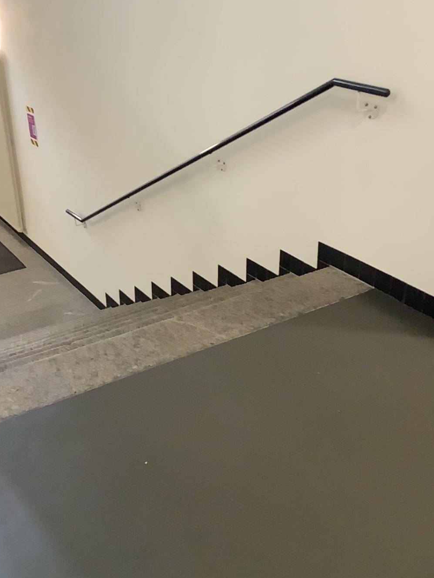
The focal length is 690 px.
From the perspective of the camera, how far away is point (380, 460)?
2.17m

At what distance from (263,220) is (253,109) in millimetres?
602

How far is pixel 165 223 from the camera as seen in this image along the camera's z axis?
473 cm

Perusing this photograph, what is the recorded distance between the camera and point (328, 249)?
135 inches

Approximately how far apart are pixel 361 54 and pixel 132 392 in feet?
5.53

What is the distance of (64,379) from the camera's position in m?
2.55

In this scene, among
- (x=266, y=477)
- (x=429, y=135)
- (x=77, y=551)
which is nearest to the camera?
(x=77, y=551)

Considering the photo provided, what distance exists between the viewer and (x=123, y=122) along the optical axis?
4.85 metres

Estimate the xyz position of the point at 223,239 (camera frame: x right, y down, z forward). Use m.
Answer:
(0.04, -0.30, 4.18)

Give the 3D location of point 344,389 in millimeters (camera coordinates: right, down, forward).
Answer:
(458, 360, 2514)

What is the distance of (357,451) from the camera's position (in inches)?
87.0

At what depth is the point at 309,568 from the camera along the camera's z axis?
1802mm

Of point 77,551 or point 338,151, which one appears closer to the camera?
point 77,551

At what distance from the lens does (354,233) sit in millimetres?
3237

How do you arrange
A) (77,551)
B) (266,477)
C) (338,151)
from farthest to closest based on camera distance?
(338,151)
(266,477)
(77,551)

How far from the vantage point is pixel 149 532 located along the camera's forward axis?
1906 mm

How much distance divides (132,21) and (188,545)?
355cm

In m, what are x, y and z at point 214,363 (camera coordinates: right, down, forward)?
(-0.01, 0.29, 2.68)

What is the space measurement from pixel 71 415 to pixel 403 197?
1.62m

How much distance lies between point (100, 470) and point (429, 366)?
4.23 feet

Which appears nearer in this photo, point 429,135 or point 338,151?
point 429,135

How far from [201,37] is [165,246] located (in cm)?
151
